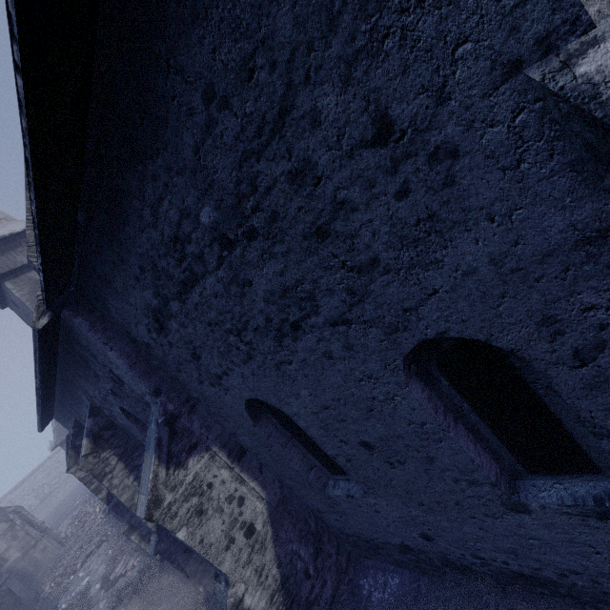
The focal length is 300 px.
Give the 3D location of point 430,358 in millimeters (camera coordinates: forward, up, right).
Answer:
(2693, -476, 1107)

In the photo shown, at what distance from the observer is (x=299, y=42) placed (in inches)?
63.9

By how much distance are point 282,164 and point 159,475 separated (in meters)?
4.97

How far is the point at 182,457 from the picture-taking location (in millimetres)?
5031

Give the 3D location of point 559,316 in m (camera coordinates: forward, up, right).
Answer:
(1.80, -0.07, 1.51)

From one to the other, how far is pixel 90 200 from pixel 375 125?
323cm

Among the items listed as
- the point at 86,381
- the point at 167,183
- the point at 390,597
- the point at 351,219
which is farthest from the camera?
the point at 86,381

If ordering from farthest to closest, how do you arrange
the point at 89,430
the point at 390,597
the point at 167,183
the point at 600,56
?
1. the point at 89,430
2. the point at 390,597
3. the point at 167,183
4. the point at 600,56

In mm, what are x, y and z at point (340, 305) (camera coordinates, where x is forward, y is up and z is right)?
(2543, -4, 298)

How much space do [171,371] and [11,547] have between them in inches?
1248

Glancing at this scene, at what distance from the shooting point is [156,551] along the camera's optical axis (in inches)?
301

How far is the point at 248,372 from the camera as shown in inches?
154

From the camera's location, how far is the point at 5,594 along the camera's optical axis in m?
11.6

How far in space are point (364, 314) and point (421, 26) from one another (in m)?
1.73

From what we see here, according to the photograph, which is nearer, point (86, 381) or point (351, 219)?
point (351, 219)

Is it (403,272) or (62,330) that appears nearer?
(403,272)

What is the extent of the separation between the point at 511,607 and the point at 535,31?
592 cm

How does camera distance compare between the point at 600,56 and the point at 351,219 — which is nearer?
the point at 600,56

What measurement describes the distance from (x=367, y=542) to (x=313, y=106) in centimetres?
662

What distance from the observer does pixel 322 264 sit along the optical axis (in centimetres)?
239

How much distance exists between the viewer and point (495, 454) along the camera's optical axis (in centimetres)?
299

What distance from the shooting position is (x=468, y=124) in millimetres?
1493

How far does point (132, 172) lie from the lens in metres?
2.79
